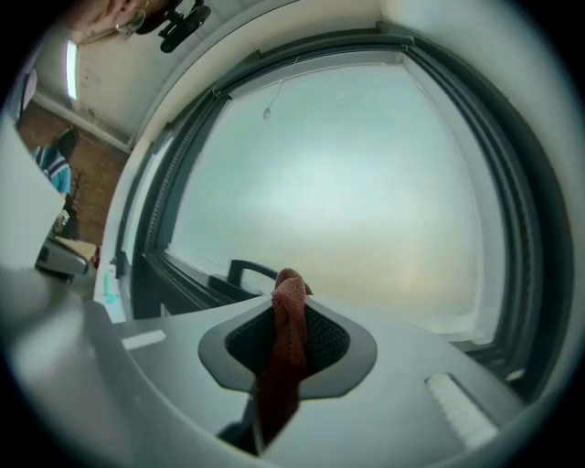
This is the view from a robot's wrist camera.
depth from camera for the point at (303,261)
Roughly 20.3cm from the viewpoint.

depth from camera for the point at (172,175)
Roughly 38.1cm from the viewpoint.

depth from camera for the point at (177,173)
Roughly 39.4cm from the viewpoint.

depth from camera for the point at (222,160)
Roughly 36.7cm from the viewpoint.

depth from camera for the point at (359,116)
Roughly 22.4cm from the viewpoint.

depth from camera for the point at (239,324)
Roughly 6.2cm from the viewpoint.

